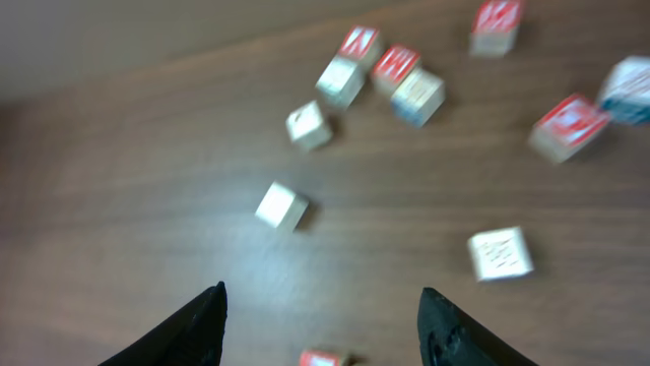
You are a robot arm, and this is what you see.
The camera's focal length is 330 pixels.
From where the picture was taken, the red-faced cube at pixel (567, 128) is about 23 cm away.
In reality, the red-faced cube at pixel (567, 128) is 3 cm wide.
